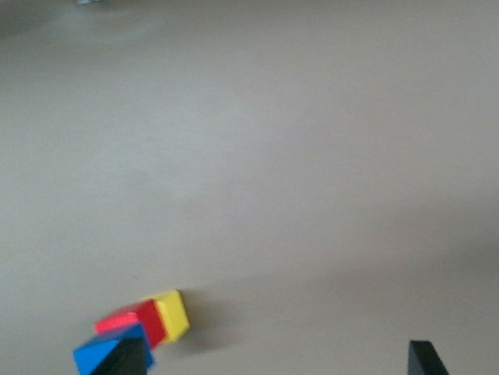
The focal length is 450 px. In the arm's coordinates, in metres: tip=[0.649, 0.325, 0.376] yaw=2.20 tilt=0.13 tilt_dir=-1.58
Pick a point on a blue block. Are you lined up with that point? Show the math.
Blue block: pixel (89, 355)
Spot straight below the gripper: (332, 227)
Offset right in the picture ≈ -0.228 m
Offset up in the picture ≈ -0.107 m
Picture right, in the arm's axes = (cos(yaw), sin(yaw)) = (cos(2.20), sin(2.20)) = (-0.589, 0.808)
Picture up, in the arm's axes = (-sin(yaw), cos(yaw)) = (-0.808, -0.589)
Move = offset right * picture right + offset up * picture up = -0.228 * (-0.589, 0.808) + (-0.107) * (-0.808, -0.589) = (0.221, -0.121) m
New position = tip + move = (0.649, 0.325) + (0.221, -0.121) = (0.870, 0.204) m
Distance to move = sqrt(0.221^2 + (-0.121)^2) = 0.252 m
Lined up (within 0.02 m)? 0.252 >= 0.02, so no
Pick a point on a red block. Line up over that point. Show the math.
Red block: pixel (142, 311)
Spot straight below the gripper: (332, 227)
Offset right in the picture ≈ -0.204 m
Offset up in the picture ≈ -0.083 m
Picture right, in the arm's axes = (cos(yaw), sin(yaw)) = (cos(2.20), sin(2.20)) = (-0.589, 0.808)
Picture up, in the arm's axes = (-sin(yaw), cos(yaw)) = (-0.808, -0.589)
Move = offset right * picture right + offset up * picture up = -0.204 * (-0.589, 0.808) + (-0.083) * (-0.808, -0.589) = (0.187, -0.116) m
New position = tip + move = (0.649, 0.325) + (0.187, -0.116) = (0.836, 0.209) m
Distance to move = sqrt(0.187^2 + (-0.116)^2) = 0.220 m
Lined up before moving (within 0.02 m)? 0.220 >= 0.02, so no
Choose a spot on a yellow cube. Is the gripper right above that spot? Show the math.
Yellow cube: pixel (171, 308)
Spot straight below the gripper: (332, 227)
Offset right in the picture ≈ -0.192 m
Offset up in the picture ≈ -0.094 m
Picture right, in the arm's axes = (cos(yaw), sin(yaw)) = (cos(2.20), sin(2.20)) = (-0.589, 0.808)
Picture up, in the arm's axes = (-sin(yaw), cos(yaw)) = (-0.808, -0.589)
Move = offset right * picture right + offset up * picture up = -0.192 * (-0.589, 0.808) + (-0.094) * (-0.808, -0.589) = (0.189, -0.100) m
New position = tip + move = (0.649, 0.325) + (0.189, -0.100) = (0.838, 0.225) m
Distance to move = sqrt(0.189^2 + (-0.100)^2) = 0.214 m
Lined up (within 0.02 m)? 0.214 >= 0.02, so no
